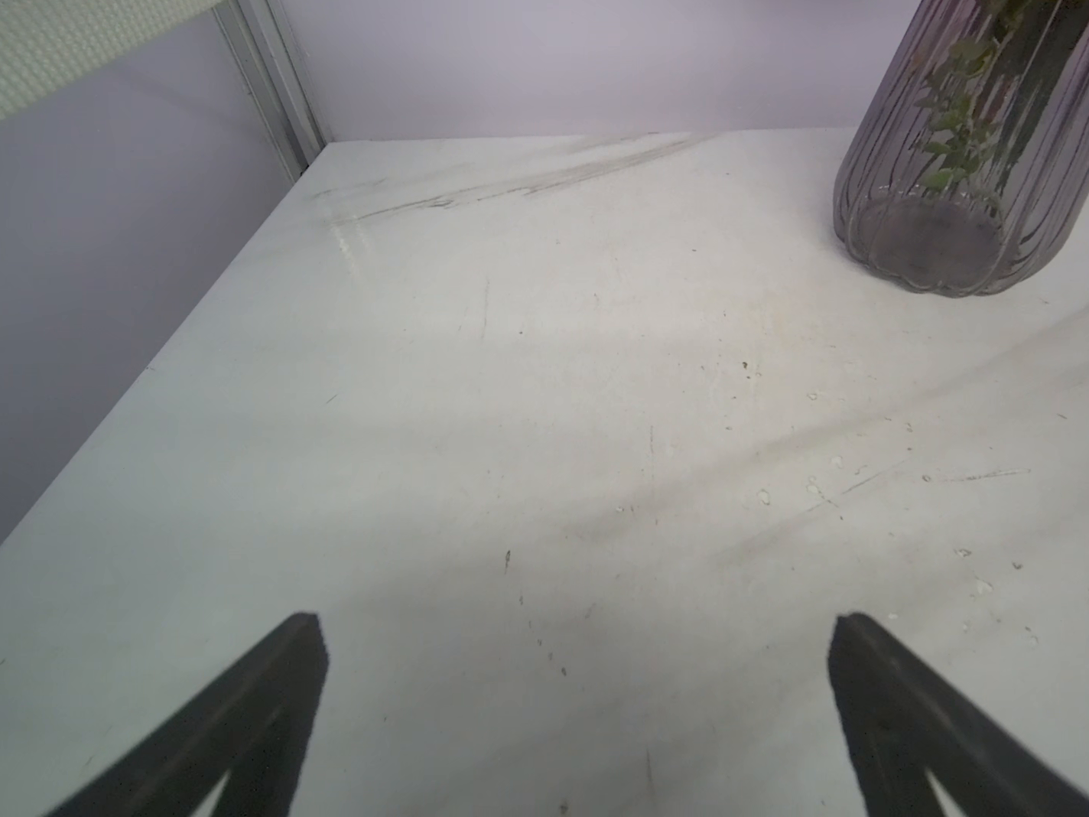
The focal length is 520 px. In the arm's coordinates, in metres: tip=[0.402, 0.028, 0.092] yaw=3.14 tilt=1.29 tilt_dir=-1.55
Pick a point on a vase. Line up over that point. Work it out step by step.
Vase: at (975, 161)
Where the gripper would land: (604, 746)
Error right in the picture ≈ 0.165 m
Error up in the picture ≈ 0.173 m
Picture right, in the arm's axes = (cos(yaw), sin(yaw)) = (cos(3.14), sin(3.14)) = (-1.000, 0.002)
Picture up, in the arm's axes = (-sin(yaw), cos(yaw)) = (-0.002, -1.000)
Move = error right × picture right + error up × picture up = 0.165 × (-1.000, 0.002) + 0.173 × (-0.002, -1.000) = (-0.165, -0.173) m
New position = tip + move = (0.402, 0.028) + (-0.165, -0.173) = (0.237, -0.145) m
Length of the move = √((-0.165)² + (-0.173)²) = 0.239 m
Already lined up (within 0.02 m)? 0.239 ≥ 0.02, so no
